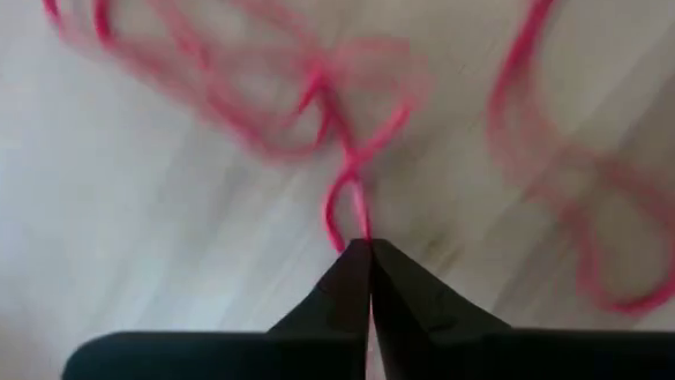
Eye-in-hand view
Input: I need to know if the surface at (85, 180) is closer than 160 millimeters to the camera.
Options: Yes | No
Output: Yes
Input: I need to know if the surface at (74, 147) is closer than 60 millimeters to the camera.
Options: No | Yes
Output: No
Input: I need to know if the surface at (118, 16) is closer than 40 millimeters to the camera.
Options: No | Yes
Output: No
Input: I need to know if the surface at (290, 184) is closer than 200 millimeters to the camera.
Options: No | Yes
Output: Yes
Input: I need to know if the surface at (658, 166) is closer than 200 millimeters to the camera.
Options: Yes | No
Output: Yes
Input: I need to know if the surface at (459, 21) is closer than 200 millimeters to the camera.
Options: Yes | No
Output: Yes
